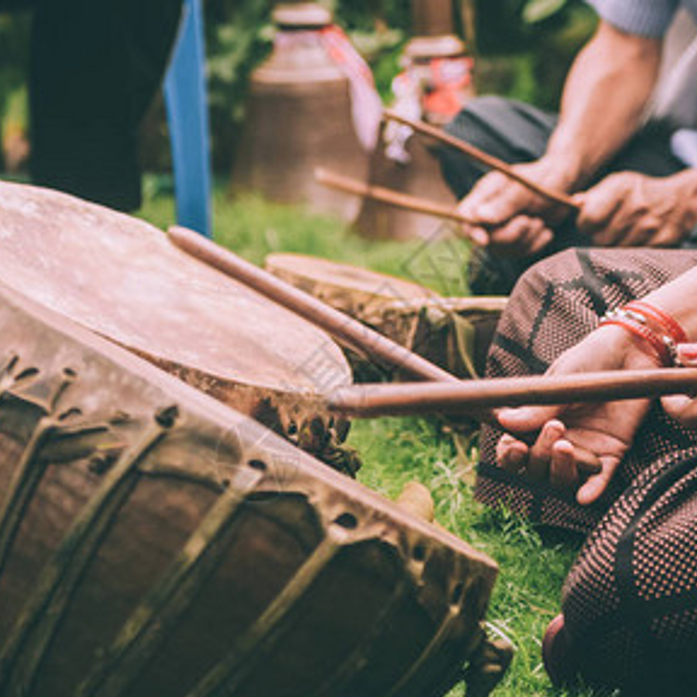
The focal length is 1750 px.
what is distance of the drumstick @ <323, 315> to the camera
I need it in meters. Reply in plain English.
Answer:
I'd estimate 1.29 meters.
what is distance of the drum @ <134, 296> to the camera
I need it in meters. Reply in plain English.
Answer:
I'd estimate 1.28 meters.
what is distance of the surface at <376, 553> to the camera
I need it in meters. Reply in plain English.
Answer:
I'd estimate 1.06 meters.
